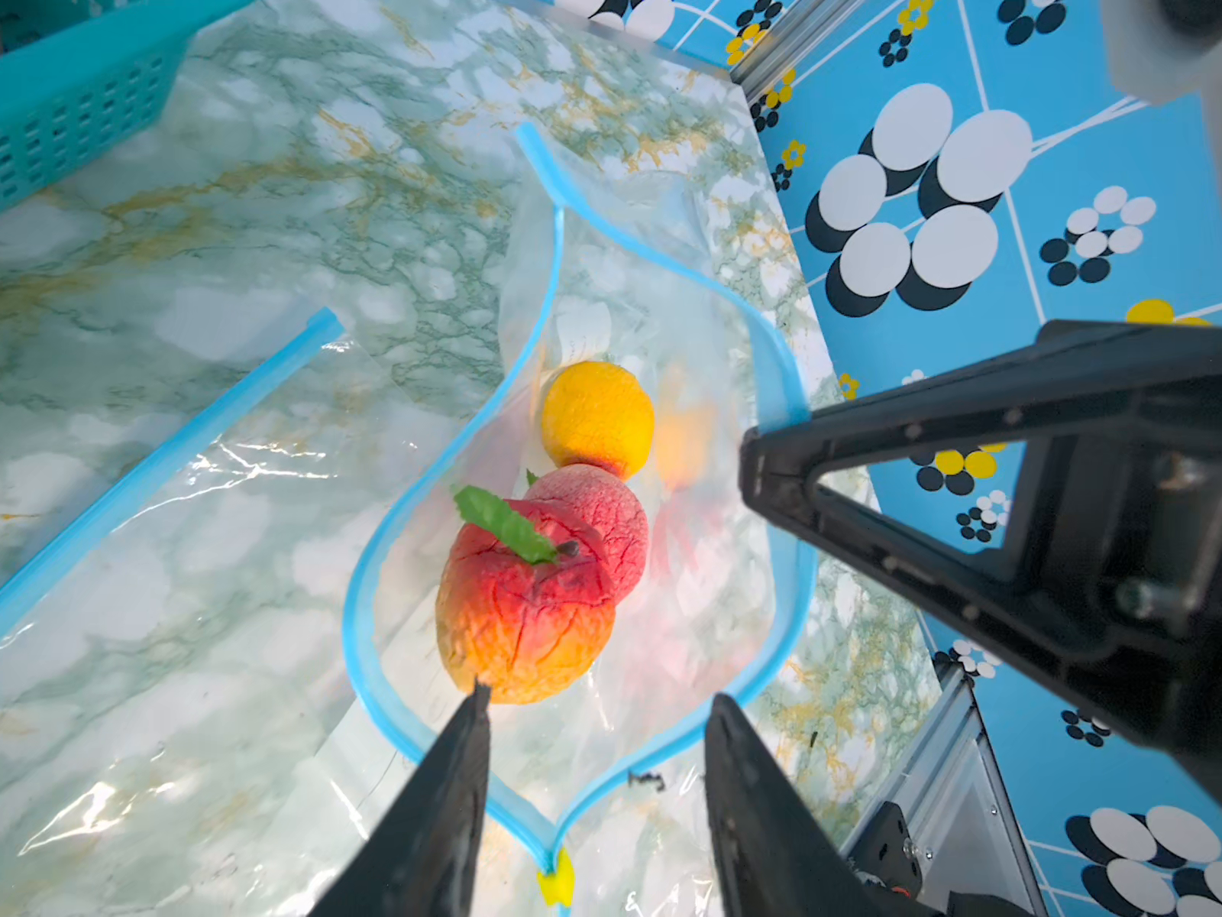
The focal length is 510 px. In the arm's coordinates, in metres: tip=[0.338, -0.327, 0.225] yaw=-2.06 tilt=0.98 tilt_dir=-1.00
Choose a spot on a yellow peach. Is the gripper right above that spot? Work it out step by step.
Yellow peach: at (598, 416)
Going straight down, the gripper lands at: (340, 664)
Gap right in the picture ≈ 0.088 m
Gap up in the picture ≈ 0.111 m
Picture right, in the arm's axes = (cos(yaw), sin(yaw)) = (cos(-2.06), sin(-2.06)) = (-0.470, -0.883)
Picture up, in the arm's axes = (-sin(yaw), cos(yaw)) = (0.883, -0.470)
Move = gap right * picture right + gap up * picture up = 0.088 * (-0.470, -0.883) + 0.111 * (0.883, -0.470) = (0.057, -0.130) m
New position = tip + move = (0.338, -0.327) + (0.057, -0.130) = (0.395, -0.457) m
Distance to move = sqrt(0.057^2 + (-0.130)^2) = 0.142 m
Lined up (within 0.02 m)? 0.142 >= 0.02, so no
